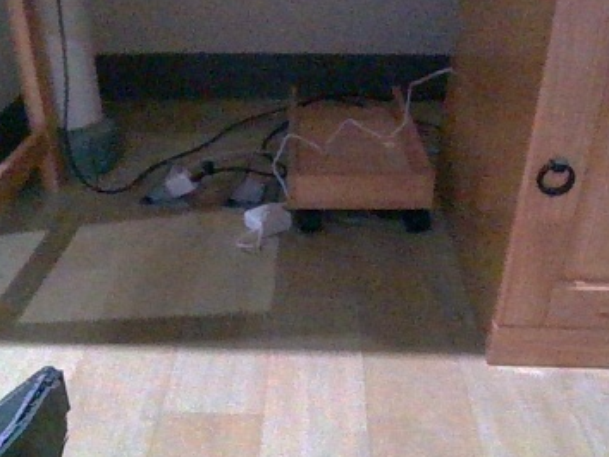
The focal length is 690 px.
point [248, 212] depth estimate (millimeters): 1227
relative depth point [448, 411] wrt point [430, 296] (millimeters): -214
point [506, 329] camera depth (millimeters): 898
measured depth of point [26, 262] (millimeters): 1119
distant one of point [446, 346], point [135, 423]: point [446, 346]
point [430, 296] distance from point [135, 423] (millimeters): 484
